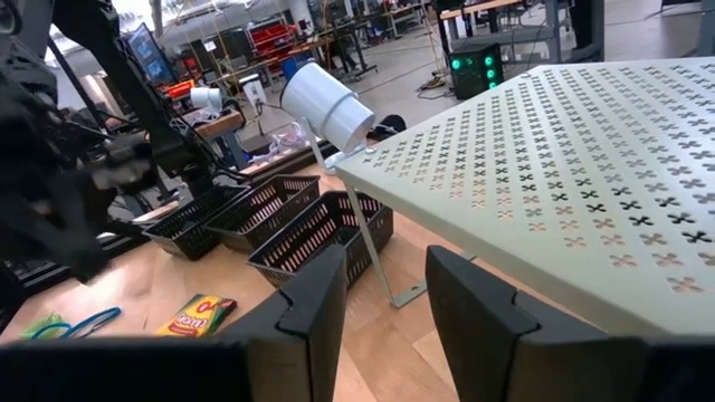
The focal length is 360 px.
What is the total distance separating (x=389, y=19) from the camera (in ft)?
15.432

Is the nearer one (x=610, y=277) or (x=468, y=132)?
(x=610, y=277)

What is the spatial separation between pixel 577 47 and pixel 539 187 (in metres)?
3.552

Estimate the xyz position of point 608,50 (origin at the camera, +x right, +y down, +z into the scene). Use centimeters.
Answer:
(243.5, -144.6, 347.1)

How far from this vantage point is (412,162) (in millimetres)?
237

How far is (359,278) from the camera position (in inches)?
15.56

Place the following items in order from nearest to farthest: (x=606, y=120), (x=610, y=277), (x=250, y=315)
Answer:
(x=250, y=315) < (x=610, y=277) < (x=606, y=120)

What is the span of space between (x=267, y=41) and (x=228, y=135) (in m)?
2.479

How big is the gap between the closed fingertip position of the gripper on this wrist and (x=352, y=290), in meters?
0.284

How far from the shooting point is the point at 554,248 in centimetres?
13.0

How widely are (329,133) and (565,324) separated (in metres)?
0.611

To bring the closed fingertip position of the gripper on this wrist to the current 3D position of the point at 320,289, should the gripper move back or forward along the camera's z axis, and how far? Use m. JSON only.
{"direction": "back", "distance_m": 0.034}

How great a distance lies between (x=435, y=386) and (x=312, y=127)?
0.495m

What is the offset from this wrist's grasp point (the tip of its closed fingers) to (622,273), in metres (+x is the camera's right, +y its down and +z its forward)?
(0.072, 0.004, 0.002)

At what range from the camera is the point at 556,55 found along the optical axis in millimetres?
2913

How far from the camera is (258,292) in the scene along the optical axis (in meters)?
0.434

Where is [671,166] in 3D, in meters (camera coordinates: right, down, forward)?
(0.132, -0.014, 0.150)

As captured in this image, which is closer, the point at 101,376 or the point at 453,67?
the point at 101,376

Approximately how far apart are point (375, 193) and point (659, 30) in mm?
4705

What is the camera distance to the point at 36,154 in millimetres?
277

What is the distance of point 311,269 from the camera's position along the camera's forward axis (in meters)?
0.085

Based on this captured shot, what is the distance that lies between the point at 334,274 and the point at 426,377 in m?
0.227

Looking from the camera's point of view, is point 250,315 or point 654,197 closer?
point 250,315

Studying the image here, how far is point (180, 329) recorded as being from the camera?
0.395 metres

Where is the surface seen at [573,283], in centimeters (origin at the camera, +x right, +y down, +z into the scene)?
(6.9, 2.6, 11.5)

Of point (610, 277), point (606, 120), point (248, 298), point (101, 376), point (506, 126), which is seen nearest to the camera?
point (101, 376)

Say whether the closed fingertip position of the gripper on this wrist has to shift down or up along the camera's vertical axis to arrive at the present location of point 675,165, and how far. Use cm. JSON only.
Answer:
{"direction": "up", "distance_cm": 3.3}
